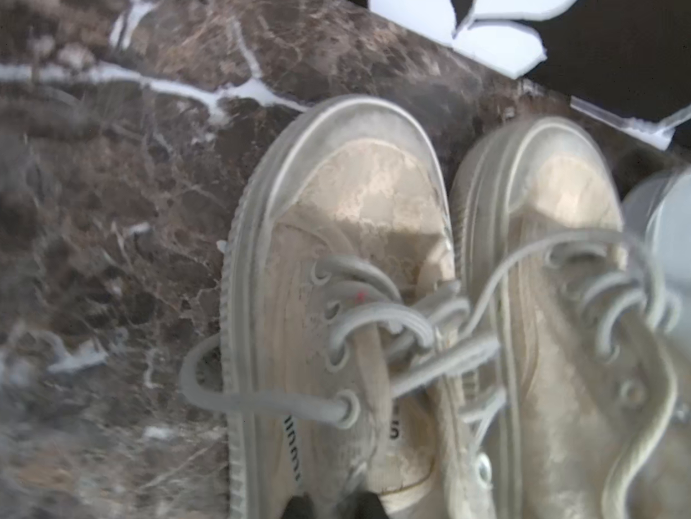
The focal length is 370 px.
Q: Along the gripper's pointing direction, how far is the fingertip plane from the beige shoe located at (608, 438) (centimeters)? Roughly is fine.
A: 3 cm ahead.
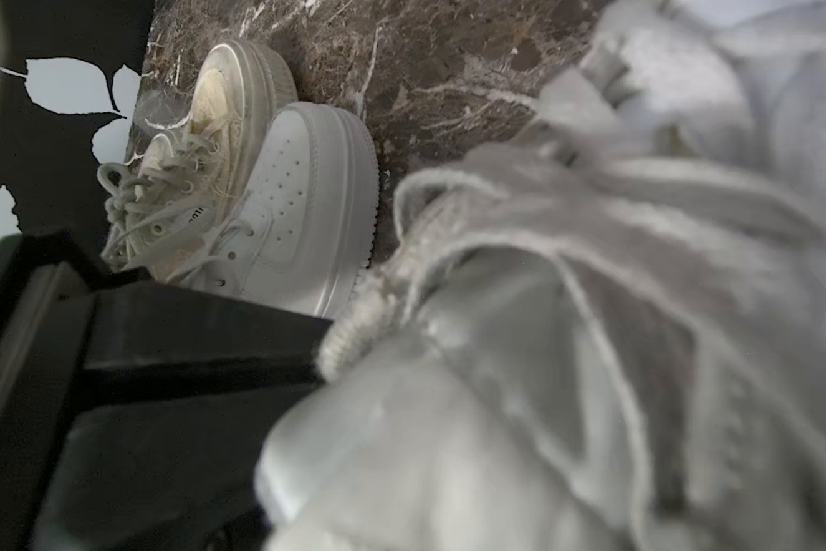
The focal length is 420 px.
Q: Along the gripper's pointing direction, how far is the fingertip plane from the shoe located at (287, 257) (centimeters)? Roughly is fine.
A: 13 cm ahead.
